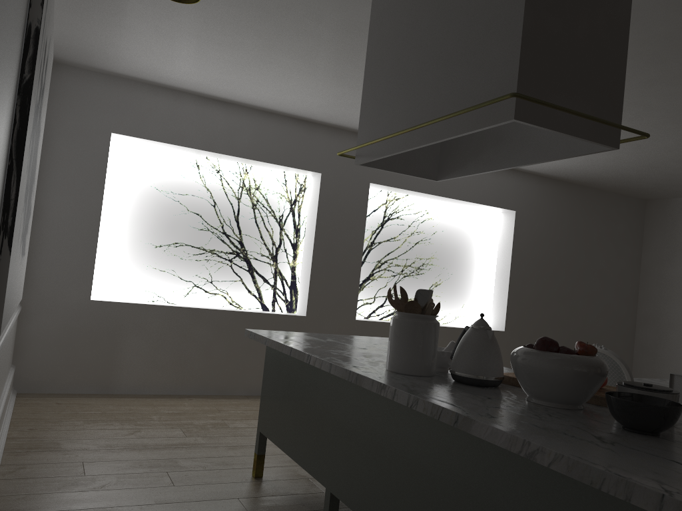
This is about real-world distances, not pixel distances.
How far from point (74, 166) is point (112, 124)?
42 centimetres

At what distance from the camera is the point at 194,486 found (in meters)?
2.74

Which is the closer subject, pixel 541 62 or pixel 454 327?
pixel 541 62

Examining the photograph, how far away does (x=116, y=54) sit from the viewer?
396cm

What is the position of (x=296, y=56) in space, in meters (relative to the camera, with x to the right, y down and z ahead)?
(-0.27, -1.23, 3.65)

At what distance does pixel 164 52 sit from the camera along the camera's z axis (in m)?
3.84

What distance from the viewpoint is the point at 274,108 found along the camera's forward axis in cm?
486

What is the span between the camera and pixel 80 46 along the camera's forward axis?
3.88 metres

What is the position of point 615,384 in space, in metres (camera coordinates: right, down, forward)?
(1.45, 0.69, 3.13)

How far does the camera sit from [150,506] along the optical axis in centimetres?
246

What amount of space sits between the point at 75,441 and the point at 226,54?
2.46 m

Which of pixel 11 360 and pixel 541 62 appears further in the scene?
pixel 11 360

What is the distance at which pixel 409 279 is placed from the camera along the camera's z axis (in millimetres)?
6087

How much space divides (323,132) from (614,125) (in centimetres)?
376

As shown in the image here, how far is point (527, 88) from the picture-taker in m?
1.56

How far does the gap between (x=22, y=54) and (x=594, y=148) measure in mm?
1751

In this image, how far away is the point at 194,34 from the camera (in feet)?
11.4

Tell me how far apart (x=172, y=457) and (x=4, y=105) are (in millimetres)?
2178

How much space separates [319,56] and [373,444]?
8.16 ft

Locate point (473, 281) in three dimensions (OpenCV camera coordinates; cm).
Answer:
(145, 28, 645)

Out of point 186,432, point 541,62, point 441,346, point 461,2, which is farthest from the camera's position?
point 441,346

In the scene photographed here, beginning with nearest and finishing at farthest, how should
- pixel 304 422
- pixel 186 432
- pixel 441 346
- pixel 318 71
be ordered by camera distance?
pixel 304 422, pixel 186 432, pixel 318 71, pixel 441 346

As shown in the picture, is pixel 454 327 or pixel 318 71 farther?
pixel 454 327
